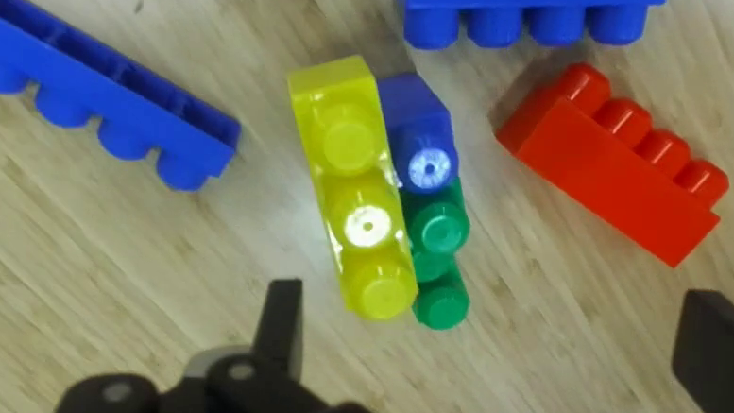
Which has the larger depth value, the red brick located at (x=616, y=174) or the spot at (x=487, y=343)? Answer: The spot at (x=487, y=343).
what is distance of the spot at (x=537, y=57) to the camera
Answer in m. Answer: ~0.366 m.
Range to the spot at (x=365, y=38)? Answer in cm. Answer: ~35.1 cm.
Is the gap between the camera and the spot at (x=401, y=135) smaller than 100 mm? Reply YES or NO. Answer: NO.
